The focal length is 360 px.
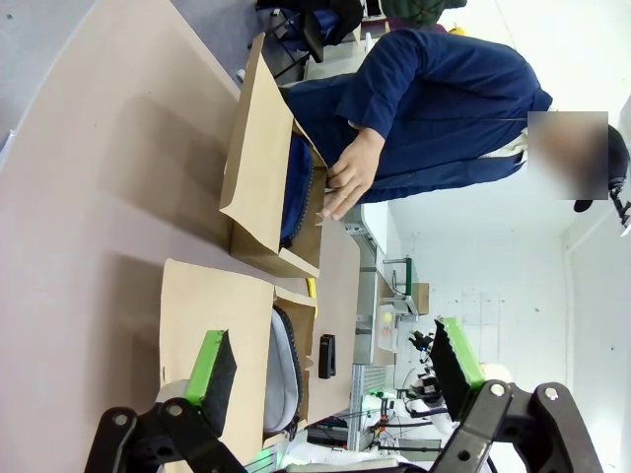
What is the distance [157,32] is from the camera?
38.1cm

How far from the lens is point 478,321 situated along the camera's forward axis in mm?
3275

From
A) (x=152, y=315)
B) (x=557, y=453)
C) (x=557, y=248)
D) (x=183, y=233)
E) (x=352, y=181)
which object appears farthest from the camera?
(x=557, y=248)

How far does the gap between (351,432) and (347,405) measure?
0.941 metres

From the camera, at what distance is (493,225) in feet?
11.170

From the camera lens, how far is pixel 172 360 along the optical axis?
0.321 m

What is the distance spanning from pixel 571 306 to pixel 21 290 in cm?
395.6

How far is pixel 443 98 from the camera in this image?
68.7 cm

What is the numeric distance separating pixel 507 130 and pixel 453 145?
135mm

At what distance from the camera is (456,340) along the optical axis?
0.394ft

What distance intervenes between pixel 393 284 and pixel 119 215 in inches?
91.64

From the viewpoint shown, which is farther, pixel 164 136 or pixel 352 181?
pixel 352 181

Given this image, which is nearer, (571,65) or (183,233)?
(183,233)

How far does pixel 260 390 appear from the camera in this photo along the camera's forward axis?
1.492ft

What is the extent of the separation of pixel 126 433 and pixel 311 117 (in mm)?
789

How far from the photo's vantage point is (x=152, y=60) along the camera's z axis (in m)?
0.380

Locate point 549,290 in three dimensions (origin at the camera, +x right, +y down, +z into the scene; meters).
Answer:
(2.383, 0.493, 3.079)

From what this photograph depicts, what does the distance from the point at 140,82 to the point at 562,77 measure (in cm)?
282.7

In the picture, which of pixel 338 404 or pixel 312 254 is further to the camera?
pixel 338 404

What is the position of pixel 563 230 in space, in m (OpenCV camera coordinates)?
(2.637, -0.124, 3.169)

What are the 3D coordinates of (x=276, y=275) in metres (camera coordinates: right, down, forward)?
(-0.076, 0.066, 0.696)

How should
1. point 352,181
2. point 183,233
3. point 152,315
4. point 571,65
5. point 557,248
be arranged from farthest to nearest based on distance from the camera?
point 557,248, point 571,65, point 352,181, point 183,233, point 152,315

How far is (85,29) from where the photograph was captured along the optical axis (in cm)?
27.7
